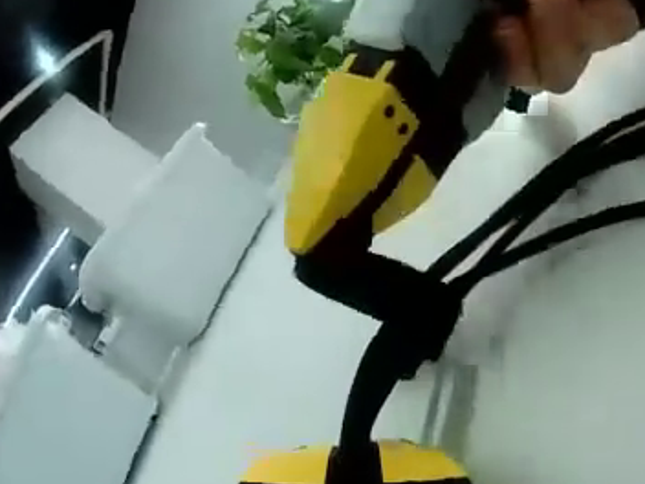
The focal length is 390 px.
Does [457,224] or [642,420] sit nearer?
[642,420]

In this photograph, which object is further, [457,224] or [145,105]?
[145,105]

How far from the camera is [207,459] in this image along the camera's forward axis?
0.277 meters

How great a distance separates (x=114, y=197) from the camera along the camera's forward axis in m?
2.597

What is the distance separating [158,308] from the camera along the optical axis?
622 millimetres

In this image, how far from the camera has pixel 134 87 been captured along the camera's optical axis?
11.487 feet

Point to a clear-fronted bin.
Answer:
[48, 422]

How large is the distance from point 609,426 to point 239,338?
390mm

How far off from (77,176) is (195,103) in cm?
136.7

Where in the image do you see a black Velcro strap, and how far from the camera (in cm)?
[418, 312], 11.8 cm

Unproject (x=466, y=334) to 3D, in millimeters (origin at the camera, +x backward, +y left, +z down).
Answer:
(-133, -53, 34)

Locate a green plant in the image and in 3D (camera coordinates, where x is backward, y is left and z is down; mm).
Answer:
[294, 46], at (-745, 67, -413)

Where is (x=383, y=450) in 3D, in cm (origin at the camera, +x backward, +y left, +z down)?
(-9.3, -1.6, 5.6)

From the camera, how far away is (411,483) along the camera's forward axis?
73mm

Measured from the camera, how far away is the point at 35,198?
273.5 cm

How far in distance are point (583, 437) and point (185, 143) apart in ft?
2.535

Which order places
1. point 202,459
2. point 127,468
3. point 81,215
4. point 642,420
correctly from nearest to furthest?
1. point 642,420
2. point 202,459
3. point 127,468
4. point 81,215

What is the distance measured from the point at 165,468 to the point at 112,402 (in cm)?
24.5

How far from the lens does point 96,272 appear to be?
0.568 m

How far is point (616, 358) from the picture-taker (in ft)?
0.247
